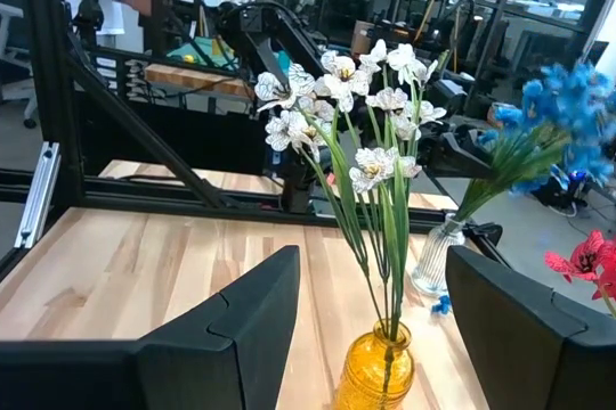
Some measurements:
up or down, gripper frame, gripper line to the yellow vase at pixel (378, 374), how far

That's 0.195 m down, gripper frame.

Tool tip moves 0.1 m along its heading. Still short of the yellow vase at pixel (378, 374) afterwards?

yes

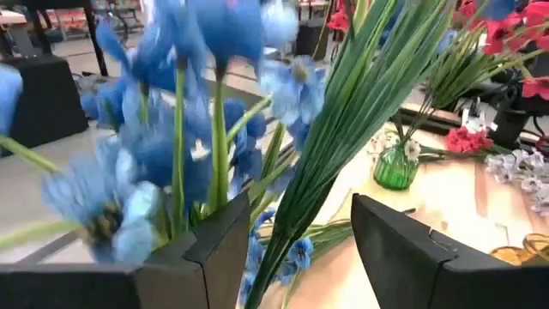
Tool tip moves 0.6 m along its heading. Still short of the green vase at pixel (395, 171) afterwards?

no

